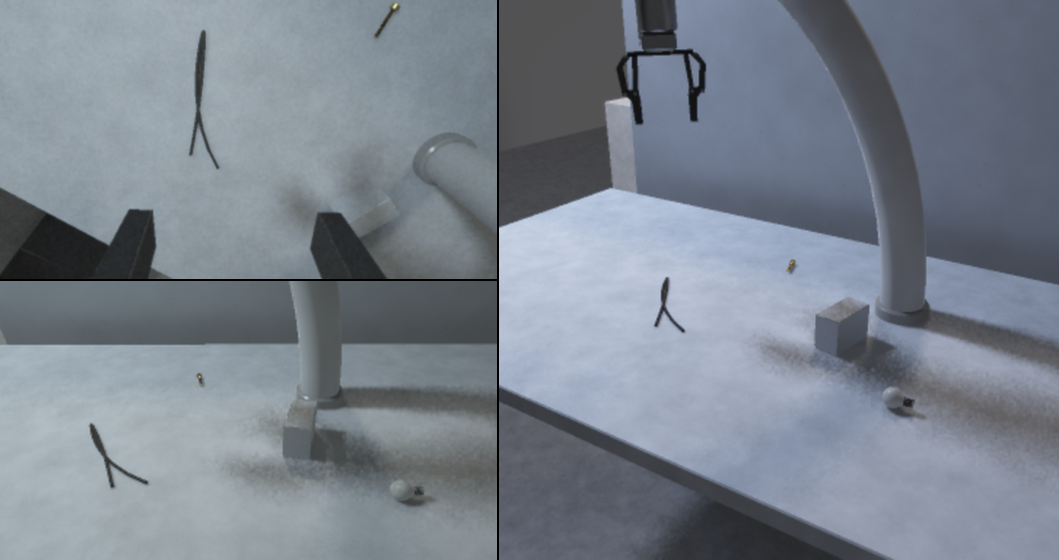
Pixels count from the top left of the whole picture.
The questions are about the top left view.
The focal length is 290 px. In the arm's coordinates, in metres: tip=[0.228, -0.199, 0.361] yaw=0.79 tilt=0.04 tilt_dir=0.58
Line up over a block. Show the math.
Block: at (366, 208)
Going straight down, the gripper lands at: (214, 81)
Offset right in the picture ≈ 0.237 m
Offset up in the picture ≈ -0.181 m
Picture right, in the arm's axes = (cos(yaw), sin(yaw)) = (cos(0.79), sin(0.79)) = (0.704, 0.710)
Picture up, in the arm's axes = (-sin(yaw), cos(yaw)) = (-0.710, 0.704)
Move = offset right × picture right + offset up × picture up = 0.237 × (0.704, 0.710) + (-0.181) × (-0.710, 0.704) = (0.295, 0.041) m
Target = tip + move = (0.228, -0.199) + (0.295, 0.041) = (0.523, -0.158) m
Length of the move = √(0.295² + 0.041²) = 0.298 m
Lined up before moving (within 0.02 m)? 0.298 ≥ 0.02, so no
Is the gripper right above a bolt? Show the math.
Bolt: at (389, 15)
Going straight down, the gripper lands at: (214, 81)
Offset right in the picture ≈ 0.220 m
Offset up in the picture ≈ 0.089 m
Picture right, in the arm's axes = (cos(yaw), sin(yaw)) = (cos(0.79), sin(0.79)) = (0.704, 0.710)
Picture up, in the arm's axes = (-sin(yaw), cos(yaw)) = (-0.710, 0.704)
Move = offset right × picture right + offset up × picture up = 0.220 × (0.704, 0.710) + 0.089 × (-0.710, 0.704) = (0.092, 0.219) m
Target = tip + move = (0.228, -0.199) + (0.092, 0.219) = (0.320, 0.020) m
Length of the move = √(0.092² + 0.219²) = 0.238 m
Lined up (within 0.02 m)? 0.238 ≥ 0.02, so no
